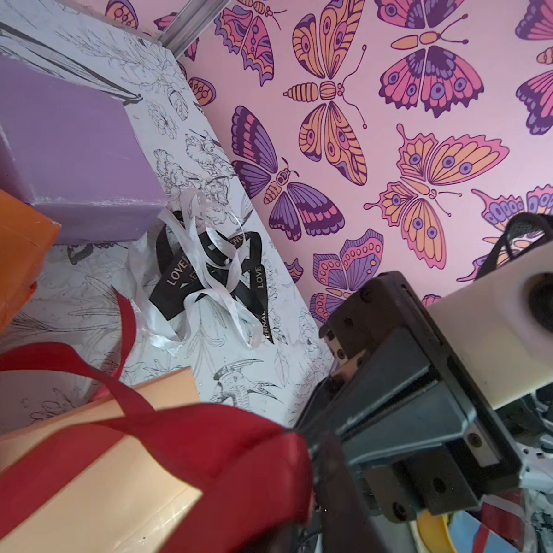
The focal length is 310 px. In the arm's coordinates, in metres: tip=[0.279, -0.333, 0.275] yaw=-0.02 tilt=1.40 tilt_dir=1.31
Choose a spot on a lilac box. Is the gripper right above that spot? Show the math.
Lilac box: at (40, 138)
Going straight down, the gripper lands at: (90, 507)
Offset right in the image ≈ -0.130 m
Offset up in the image ≈ 0.221 m
Image right, in the arm's axes = (cos(yaw), sin(yaw)) = (cos(-0.02), sin(-0.02)) = (1.000, -0.020)
Image up, in the arm's axes = (-sin(yaw), cos(yaw)) = (0.020, 1.000)
Move = offset right × image right + offset up × image up = -0.130 × (1.000, -0.020) + 0.221 × (0.020, 1.000) = (-0.126, 0.224) m
New position = tip + move = (0.279, -0.333) + (-0.126, 0.224) = (0.153, -0.109) m
Distance to move = √((-0.126)² + 0.224²) = 0.257 m
Lined up (within 0.02 m)? 0.257 ≥ 0.02, so no
